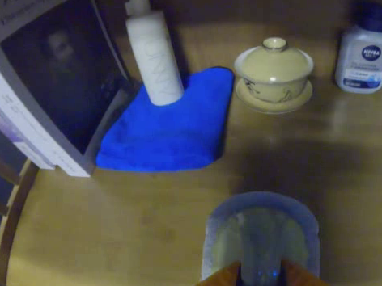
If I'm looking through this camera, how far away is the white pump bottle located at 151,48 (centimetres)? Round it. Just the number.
27
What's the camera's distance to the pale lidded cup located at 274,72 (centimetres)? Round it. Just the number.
23
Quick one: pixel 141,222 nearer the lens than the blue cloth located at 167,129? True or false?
True.
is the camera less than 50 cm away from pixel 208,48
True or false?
True.
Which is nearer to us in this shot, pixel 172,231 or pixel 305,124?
pixel 172,231
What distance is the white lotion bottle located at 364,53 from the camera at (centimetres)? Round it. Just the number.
22
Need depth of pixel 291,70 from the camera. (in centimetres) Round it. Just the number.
23
